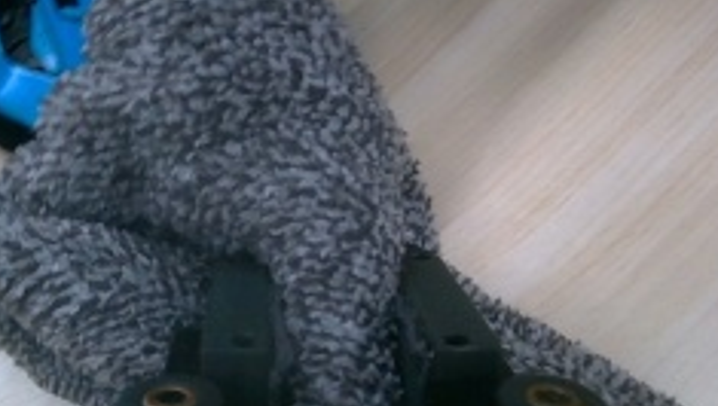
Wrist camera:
[request] how far pixel (32, 404) from the grey speckled cloth located at (252, 163)
[reply] approx. 6.7 cm
[request] how far pixel (429, 306) from pixel (187, 172)
[reply] approx. 3.6 cm
[request] how far pixel (343, 163) from pixel (603, 193)
[reply] approx. 7.1 cm
[request] how far pixel (692, 319) from pixel (542, 224)
[reply] approx. 3.3 cm
[request] Which would the camera see as farther away: pixel (542, 224) or the grey speckled cloth located at (252, 163)?
[reply] pixel (542, 224)
